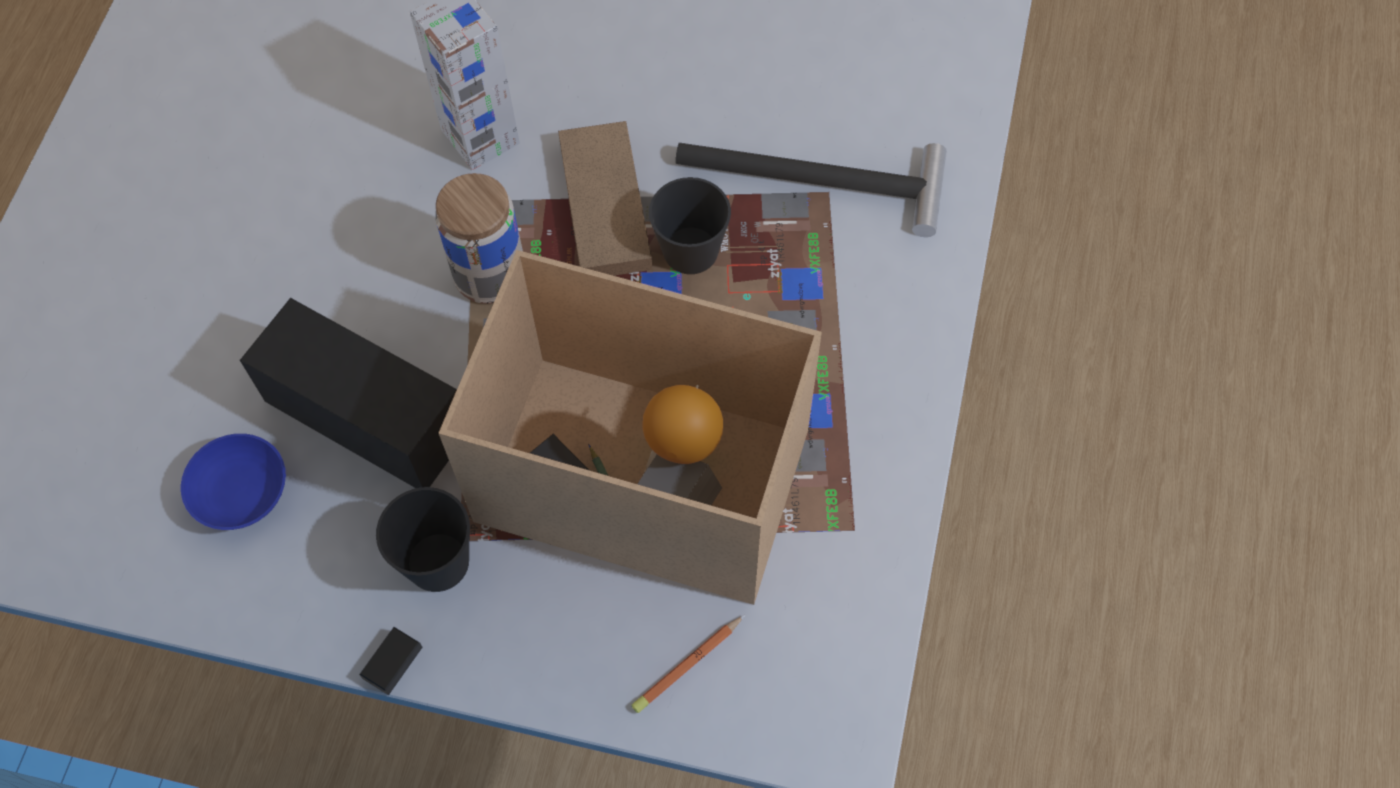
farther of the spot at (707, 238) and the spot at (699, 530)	spot at (707, 238)
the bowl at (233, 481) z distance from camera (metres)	1.6
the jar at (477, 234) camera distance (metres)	1.5
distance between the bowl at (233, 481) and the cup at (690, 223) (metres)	0.6
